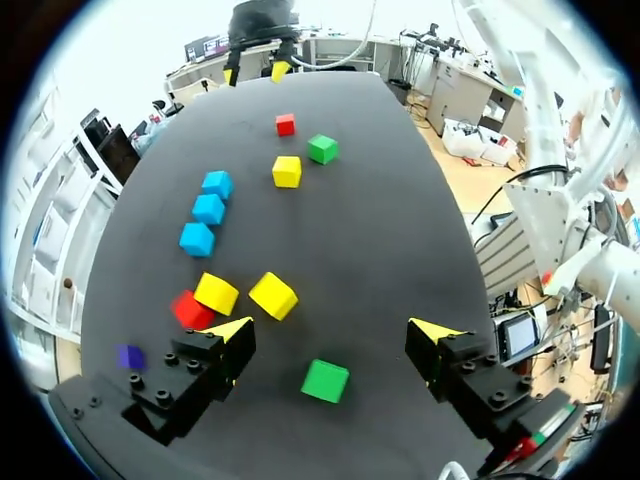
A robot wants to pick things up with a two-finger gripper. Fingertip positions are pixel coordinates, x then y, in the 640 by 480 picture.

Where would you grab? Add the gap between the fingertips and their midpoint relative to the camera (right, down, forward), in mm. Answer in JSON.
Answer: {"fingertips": [[298, 368], [353, 386]], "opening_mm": 54, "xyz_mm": [-3, 121, 163]}

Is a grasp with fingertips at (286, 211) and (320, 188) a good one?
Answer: No

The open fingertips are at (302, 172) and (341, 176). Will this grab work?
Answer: No

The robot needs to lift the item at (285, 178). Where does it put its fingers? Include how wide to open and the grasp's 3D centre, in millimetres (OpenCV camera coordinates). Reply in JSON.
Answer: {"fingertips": [[270, 175], [307, 177]], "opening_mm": 54, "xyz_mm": [-56, -95, 277]}

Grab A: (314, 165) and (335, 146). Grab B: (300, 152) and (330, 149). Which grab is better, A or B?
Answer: A

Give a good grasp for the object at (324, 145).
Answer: [[315, 168], [338, 144]]

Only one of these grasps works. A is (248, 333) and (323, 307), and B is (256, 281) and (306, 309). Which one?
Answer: B

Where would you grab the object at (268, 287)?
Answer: [[241, 311], [312, 283]]

